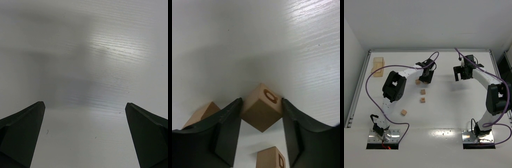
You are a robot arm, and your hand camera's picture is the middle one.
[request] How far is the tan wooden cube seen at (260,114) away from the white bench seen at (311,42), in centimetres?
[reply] 7.8
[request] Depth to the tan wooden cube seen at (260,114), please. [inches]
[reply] 4.8
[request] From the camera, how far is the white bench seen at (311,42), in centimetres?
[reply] 11.7
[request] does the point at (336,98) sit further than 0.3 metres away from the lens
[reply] no
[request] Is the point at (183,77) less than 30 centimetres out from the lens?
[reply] yes
